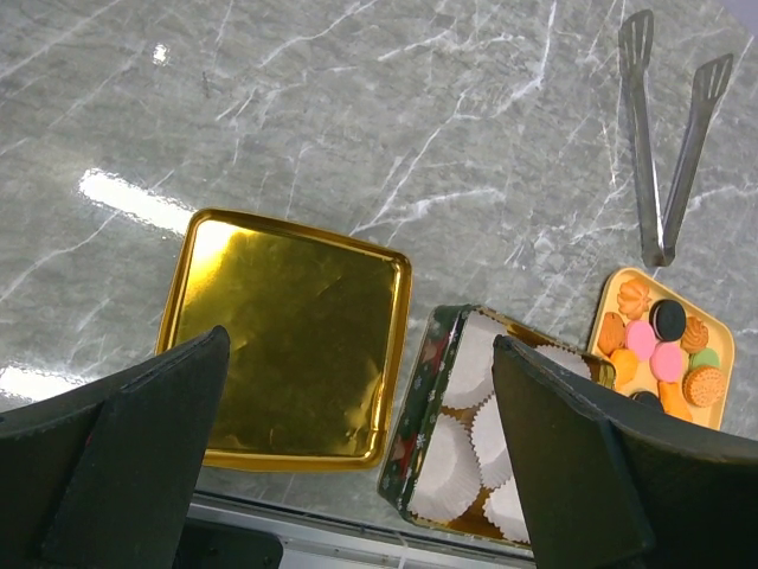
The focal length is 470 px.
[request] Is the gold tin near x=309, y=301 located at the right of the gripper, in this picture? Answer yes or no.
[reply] No.
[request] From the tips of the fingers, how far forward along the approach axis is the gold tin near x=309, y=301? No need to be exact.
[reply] The approach depth from the fingertips to the gold tin near x=309, y=301 is about 14 cm.
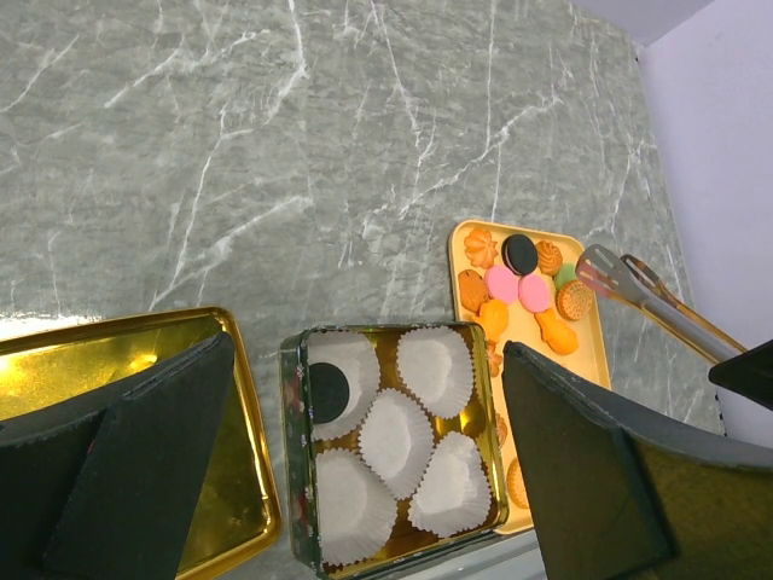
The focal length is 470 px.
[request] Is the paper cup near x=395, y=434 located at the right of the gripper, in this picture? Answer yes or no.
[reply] Yes.
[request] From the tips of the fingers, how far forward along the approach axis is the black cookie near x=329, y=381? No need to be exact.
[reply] The approach depth from the fingertips to the black cookie near x=329, y=381 is about 10 cm.
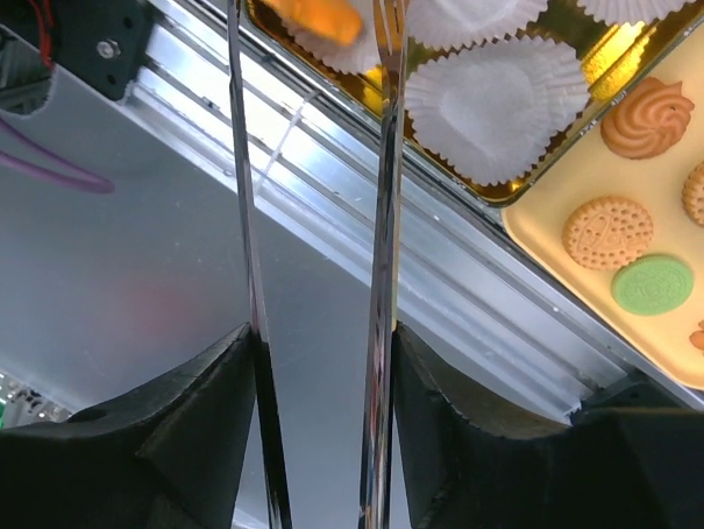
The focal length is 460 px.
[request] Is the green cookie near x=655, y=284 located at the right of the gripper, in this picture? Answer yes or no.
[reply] Yes.
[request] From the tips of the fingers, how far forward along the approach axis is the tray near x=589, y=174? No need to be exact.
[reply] The approach depth from the fingertips to the tray near x=589, y=174 is about 14 cm.
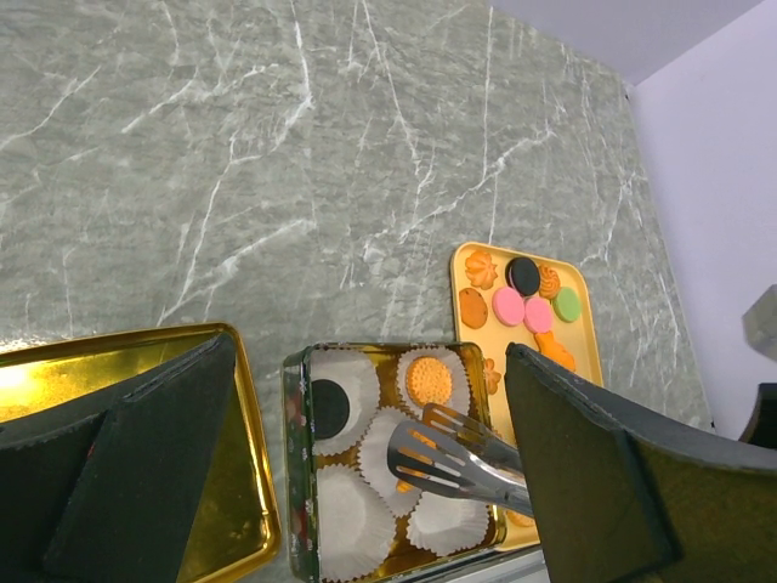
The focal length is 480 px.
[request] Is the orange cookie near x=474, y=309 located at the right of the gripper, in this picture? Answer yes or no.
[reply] Yes.
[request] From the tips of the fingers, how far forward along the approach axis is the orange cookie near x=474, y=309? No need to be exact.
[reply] The approach depth from the fingertips to the orange cookie near x=474, y=309 is about 23 cm.
